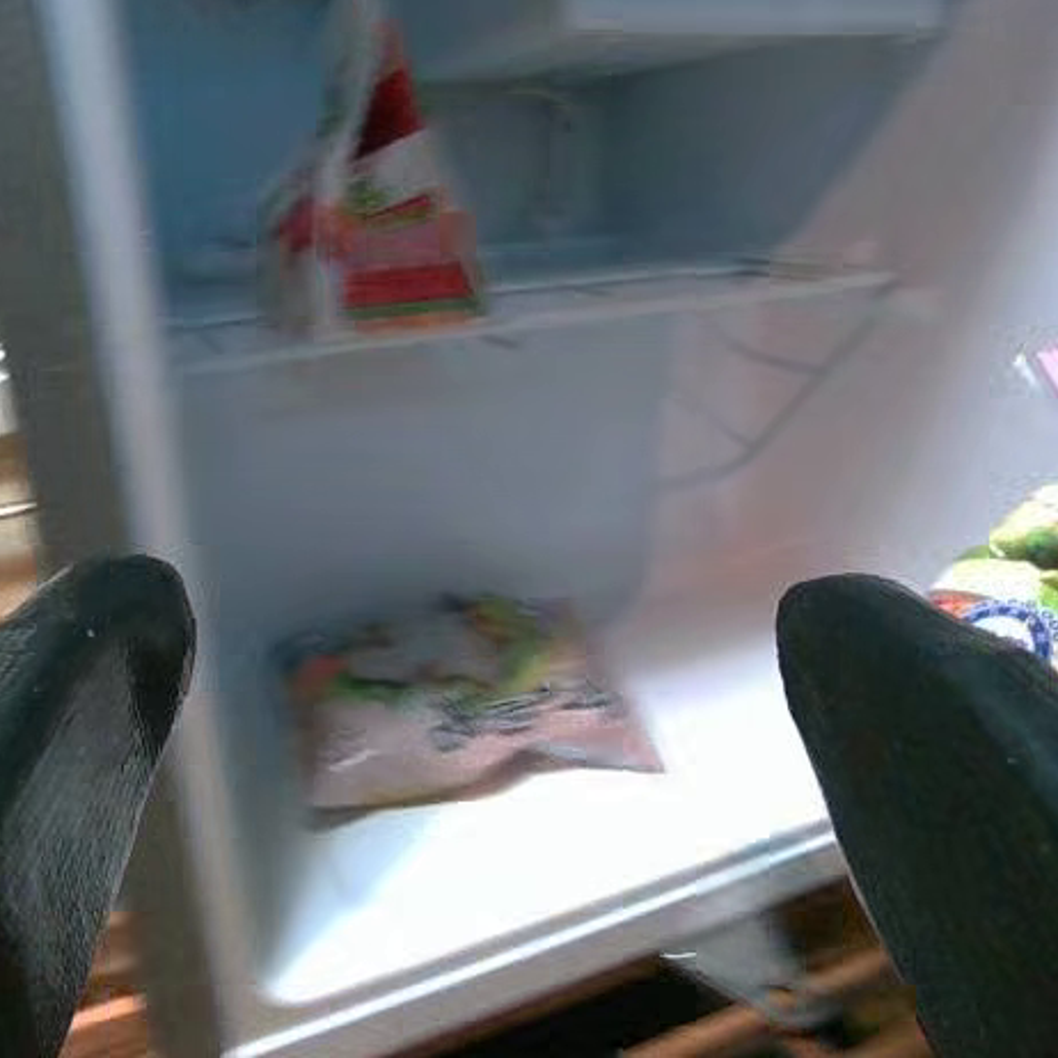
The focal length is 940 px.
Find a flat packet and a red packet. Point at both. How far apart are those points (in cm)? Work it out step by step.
Flat packet: at (461, 692), depth ≈ 41.3 cm
Red packet: at (369, 177), depth ≈ 32.4 cm
Gap across the image ≈ 20.0 cm
Depth gap = 41.3 − 32.4 = 8.9 cm
Total distance = √(gap across the image² + depth gap²) = √(20.0² + 8.9²) = 21.9 cm
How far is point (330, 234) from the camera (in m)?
0.324
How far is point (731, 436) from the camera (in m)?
0.530
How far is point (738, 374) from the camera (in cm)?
50.8
